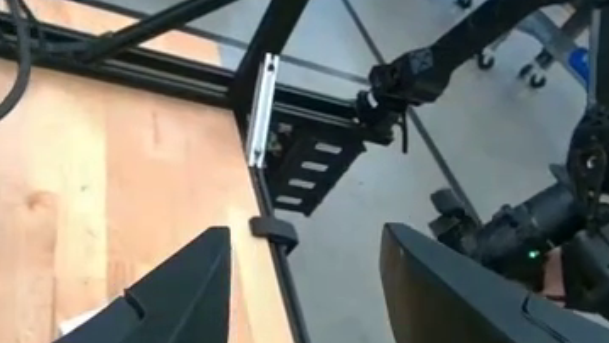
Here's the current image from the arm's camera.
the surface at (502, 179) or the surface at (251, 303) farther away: the surface at (502, 179)
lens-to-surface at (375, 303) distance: 76.6 inches
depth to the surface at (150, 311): 2.7 inches
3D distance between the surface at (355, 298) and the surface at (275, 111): 49.2 inches
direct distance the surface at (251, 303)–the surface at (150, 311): 19.7 inches
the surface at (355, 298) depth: 75.6 inches
